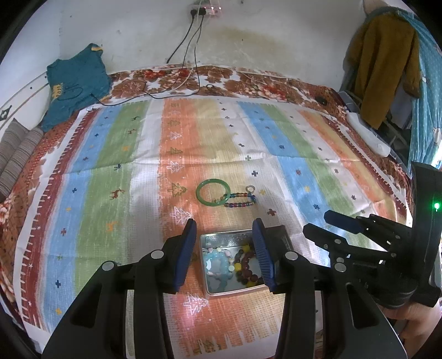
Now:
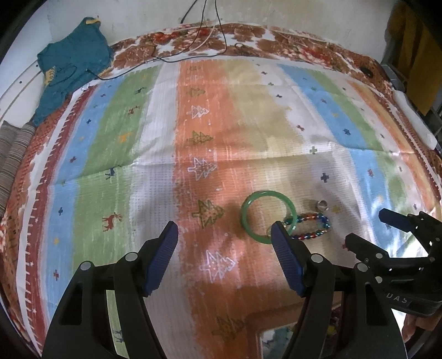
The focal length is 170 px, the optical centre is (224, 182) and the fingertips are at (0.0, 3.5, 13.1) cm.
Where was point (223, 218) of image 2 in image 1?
[186, 192]
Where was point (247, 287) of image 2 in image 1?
[199, 230]
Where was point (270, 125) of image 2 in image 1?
[221, 144]
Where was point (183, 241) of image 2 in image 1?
[161, 202]
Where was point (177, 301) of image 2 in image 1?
[154, 234]
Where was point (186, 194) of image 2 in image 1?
[165, 180]
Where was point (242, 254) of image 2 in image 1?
[196, 212]
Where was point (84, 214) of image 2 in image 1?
[95, 191]
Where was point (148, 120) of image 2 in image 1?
[142, 138]
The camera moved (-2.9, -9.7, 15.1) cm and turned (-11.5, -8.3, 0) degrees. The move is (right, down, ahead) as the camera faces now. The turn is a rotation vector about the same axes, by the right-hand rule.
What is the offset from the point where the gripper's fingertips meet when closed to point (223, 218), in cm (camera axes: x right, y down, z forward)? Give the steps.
Match in image 1: (186, 192)
Lens distortion: small
With the camera's turn undone = (186, 192) rotated by (11.5, 8.3, 0) degrees = (211, 158)
Shift in y = 158 - 218 = -60 px
Pixels from centre = 158 - 182 = -24 px
Depth = (focal length × move down - pixels from centre × move ahead) / shift = (170 × (-9.7) - (-24) × 15.1) / (-60) = (-1649 - (-362.4)) / (-60) = -1286.6 / (-60) = 21.4 cm
Right of the camera = (x - centre x) × depth / focal length = (223 - 224) × 21.4 / 170 = -0.1 cm
Down from the camera = (y - centre y) × depth / focal length = (218 - 182) × 21.4 / 170 = 4.5 cm
From the fingertips = (right, down, depth) - fingertips = (-0.1, 4.5, 21.4) - (0.0, 3.5, 13.1) = (-0.1, 1.0, 8.3) cm
Between the fingers? no
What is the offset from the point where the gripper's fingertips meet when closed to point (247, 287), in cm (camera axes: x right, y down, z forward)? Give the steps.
Match in image 1: (199, 230)
Lens distortion: too large to triangulate
Estimated depth ≈ 17.1 cm
Right of the camera ≈ 2.8 cm
Down from the camera ≈ 12.4 cm
From the fingertips = (right, down, depth) - fingertips = (2.8, 12.4, 17.1) - (0.0, 3.5, 13.1) = (2.8, 8.9, 4.0) cm
Between the fingers? no
